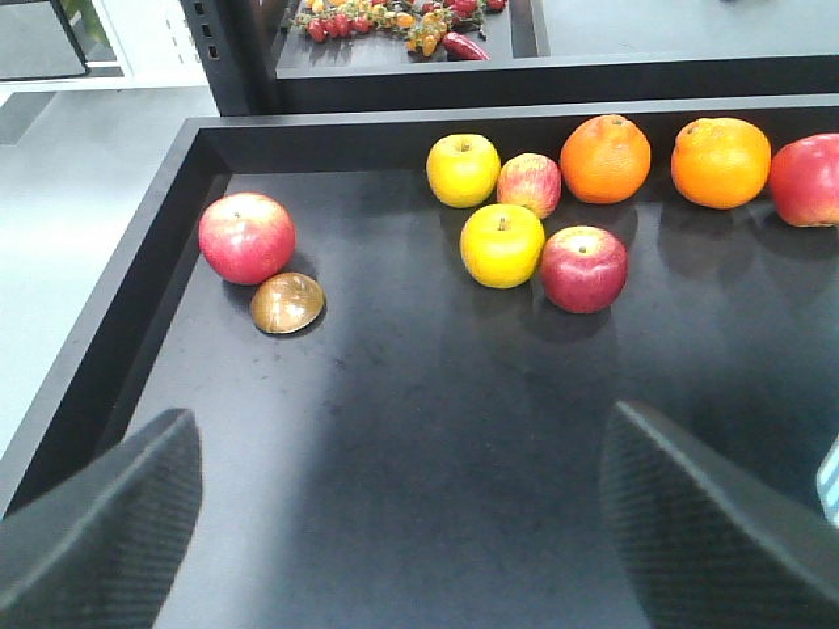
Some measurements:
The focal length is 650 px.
Prompt: In the camera image, which way should you move to go from the dark red apple at (245, 229) toward the freer red apple at (805, 167), left or right?
Response: Right

Prompt: If the camera had to dodge the freer red apple at (805, 167), which way should it dodge, right or left?
Response: Left

Prompt: If the photo were flipped horizontally, which side would the dark red apple at (245, 229) be on, left or right?
Response: Right

